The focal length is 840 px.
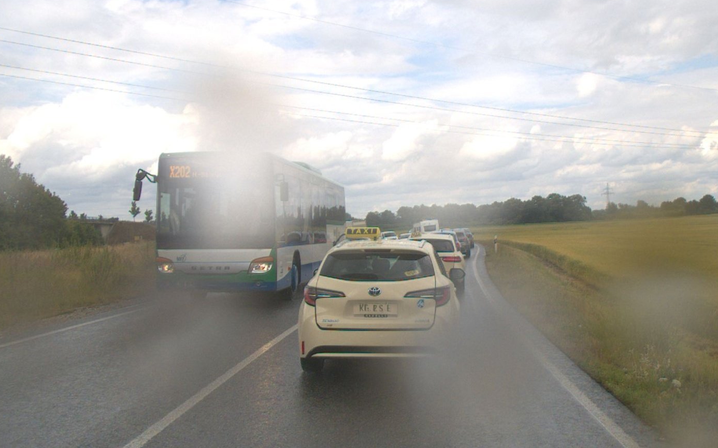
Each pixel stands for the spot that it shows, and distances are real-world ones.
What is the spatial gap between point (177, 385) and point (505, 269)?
2404cm

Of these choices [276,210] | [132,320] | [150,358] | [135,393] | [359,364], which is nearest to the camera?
[135,393]

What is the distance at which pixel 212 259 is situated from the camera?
1778 cm

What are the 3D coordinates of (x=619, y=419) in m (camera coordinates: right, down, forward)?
(2.19, 1.57, 6.93)

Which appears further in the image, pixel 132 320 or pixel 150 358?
pixel 132 320

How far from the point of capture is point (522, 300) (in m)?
18.7

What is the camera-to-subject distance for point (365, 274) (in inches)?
329

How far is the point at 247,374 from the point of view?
9275mm

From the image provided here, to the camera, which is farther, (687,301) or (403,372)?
(687,301)

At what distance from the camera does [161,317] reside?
15613mm

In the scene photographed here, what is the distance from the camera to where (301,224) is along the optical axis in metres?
22.9

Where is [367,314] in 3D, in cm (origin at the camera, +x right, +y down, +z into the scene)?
(8, 85, 823)

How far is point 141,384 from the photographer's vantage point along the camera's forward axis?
28.6ft

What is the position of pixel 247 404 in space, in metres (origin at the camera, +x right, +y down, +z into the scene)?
(-0.99, 1.55, 7.55)

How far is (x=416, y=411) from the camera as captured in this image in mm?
8092

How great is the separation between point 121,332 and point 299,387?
5.61 meters

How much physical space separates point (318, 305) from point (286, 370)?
754 mm

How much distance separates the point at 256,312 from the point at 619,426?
35.7 feet

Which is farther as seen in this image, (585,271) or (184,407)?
(585,271)

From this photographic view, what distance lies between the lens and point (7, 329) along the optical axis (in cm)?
1413

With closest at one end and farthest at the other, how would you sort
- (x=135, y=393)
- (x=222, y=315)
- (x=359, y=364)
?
(x=135, y=393), (x=359, y=364), (x=222, y=315)

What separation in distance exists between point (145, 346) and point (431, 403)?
5.44 metres

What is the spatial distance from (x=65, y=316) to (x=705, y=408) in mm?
12854
